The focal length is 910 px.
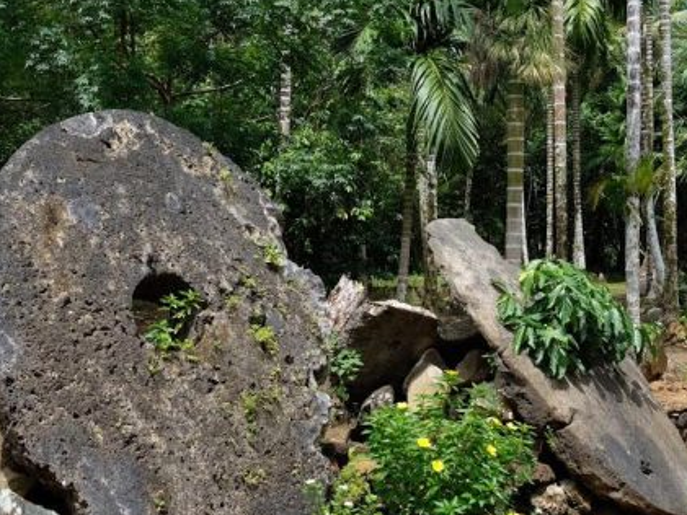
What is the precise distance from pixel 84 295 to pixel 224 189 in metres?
1.34

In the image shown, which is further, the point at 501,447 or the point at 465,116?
the point at 465,116

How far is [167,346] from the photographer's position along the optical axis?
4.89m

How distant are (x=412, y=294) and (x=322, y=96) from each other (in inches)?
245

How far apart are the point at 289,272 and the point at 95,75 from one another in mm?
4312

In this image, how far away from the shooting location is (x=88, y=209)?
489 centimetres

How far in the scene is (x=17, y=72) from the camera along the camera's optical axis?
9569mm

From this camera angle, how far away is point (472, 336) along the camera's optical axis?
6.87 metres

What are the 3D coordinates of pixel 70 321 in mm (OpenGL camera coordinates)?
(-1394, -330, -4559)

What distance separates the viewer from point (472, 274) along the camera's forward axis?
23.2ft

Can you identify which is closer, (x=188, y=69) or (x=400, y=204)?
(x=188, y=69)

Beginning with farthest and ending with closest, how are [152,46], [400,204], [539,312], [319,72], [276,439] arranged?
[400,204], [319,72], [152,46], [539,312], [276,439]

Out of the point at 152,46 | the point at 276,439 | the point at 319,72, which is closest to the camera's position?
the point at 276,439

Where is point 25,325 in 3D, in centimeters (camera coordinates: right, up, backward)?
(-158, -34, -442)

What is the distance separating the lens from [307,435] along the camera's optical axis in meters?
5.18

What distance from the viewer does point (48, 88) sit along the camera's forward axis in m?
9.46

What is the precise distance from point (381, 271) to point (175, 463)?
67.4 feet

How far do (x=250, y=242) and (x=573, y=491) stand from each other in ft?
9.62

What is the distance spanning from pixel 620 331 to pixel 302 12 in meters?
5.72

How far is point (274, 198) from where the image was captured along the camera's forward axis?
11131mm

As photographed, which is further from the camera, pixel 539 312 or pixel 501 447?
pixel 539 312

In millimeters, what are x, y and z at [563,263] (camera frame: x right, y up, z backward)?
(1727, -44, -7306)

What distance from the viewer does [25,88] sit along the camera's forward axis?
975 cm
